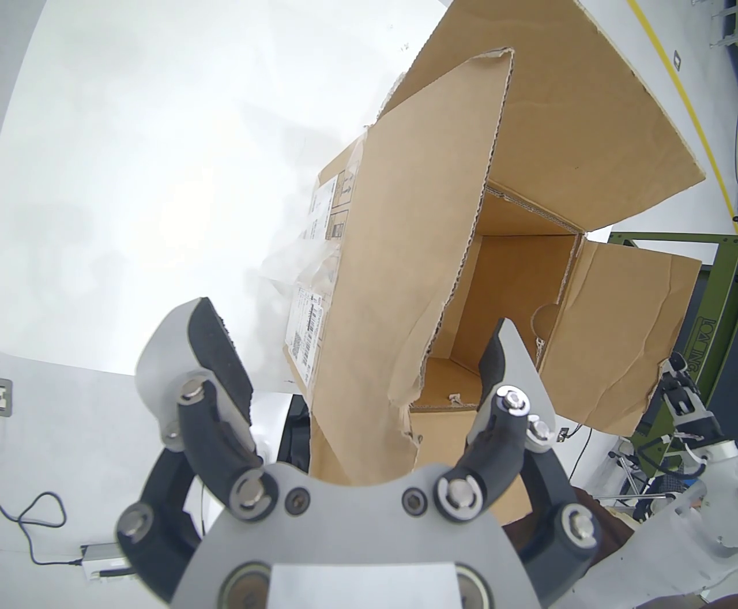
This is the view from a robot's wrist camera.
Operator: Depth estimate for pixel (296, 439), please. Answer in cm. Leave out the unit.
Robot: 82.3
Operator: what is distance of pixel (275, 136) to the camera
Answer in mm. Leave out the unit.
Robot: 322
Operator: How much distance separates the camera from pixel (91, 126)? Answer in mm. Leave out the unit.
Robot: 252
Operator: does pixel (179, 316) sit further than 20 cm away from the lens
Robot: No
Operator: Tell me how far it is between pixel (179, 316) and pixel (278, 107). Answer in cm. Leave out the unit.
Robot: 32.8
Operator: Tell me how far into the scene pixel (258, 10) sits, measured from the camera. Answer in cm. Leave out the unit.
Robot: 28.6
